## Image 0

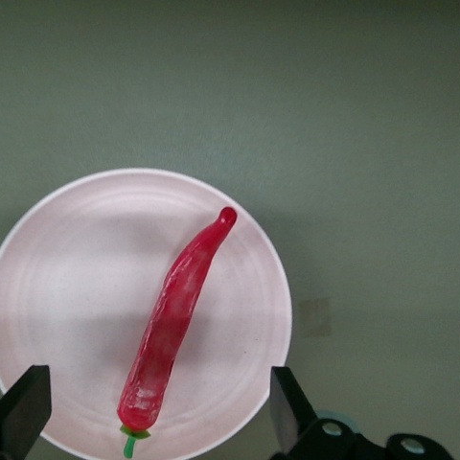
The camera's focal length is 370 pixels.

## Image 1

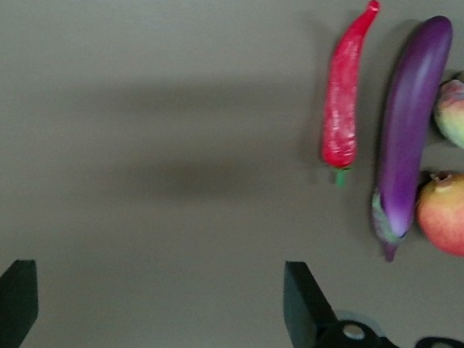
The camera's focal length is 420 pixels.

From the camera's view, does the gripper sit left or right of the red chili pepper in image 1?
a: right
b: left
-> b
